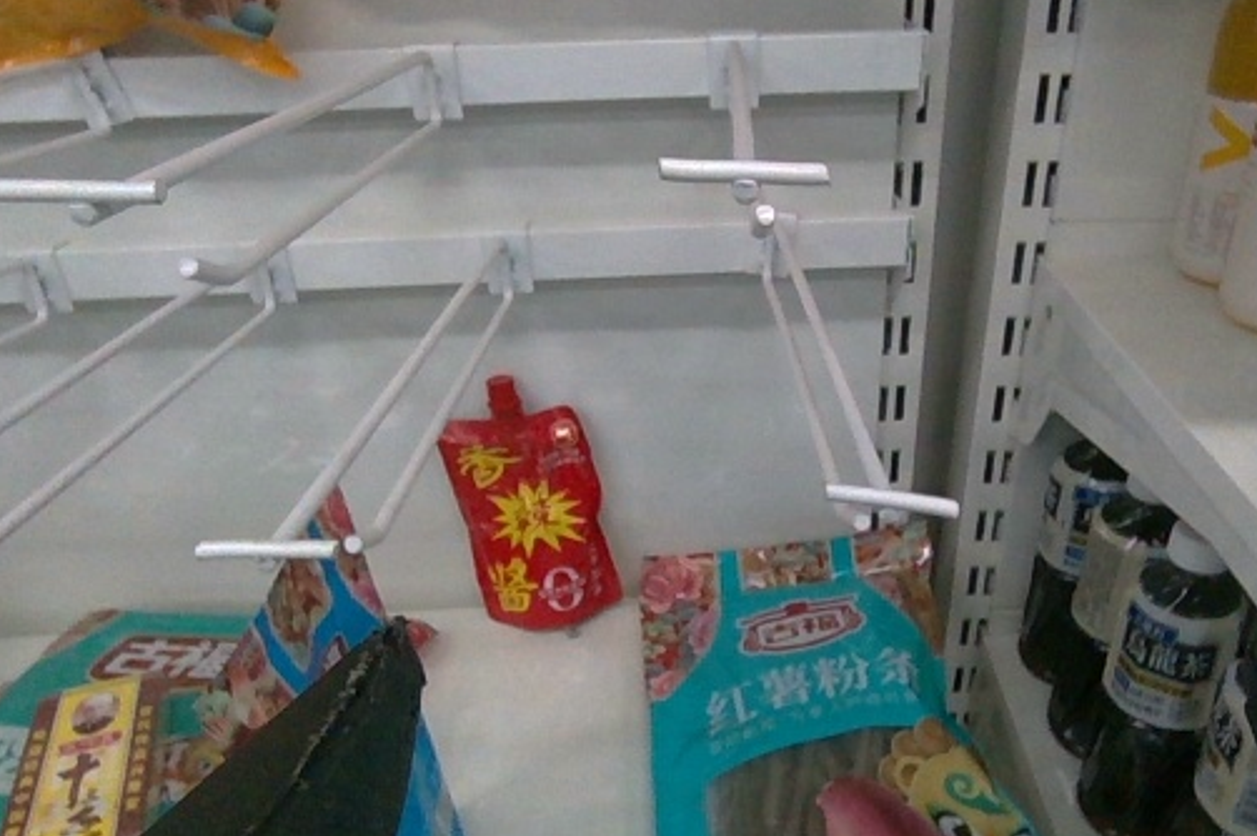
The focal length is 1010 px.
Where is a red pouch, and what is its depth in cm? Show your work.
Pixel: (522, 469)
Endpoints: (465, 520), (597, 481)
Size in pixels = √((597 - 465)² + (520 - 481)²) = 138 px
Real size ≈ 9.0 cm
Distance = focal length · real size / size in pixels = 1010 · 9.0 / 138 = 65.9 cm
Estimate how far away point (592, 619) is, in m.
0.694
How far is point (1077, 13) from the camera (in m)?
0.546
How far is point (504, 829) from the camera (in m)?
0.542
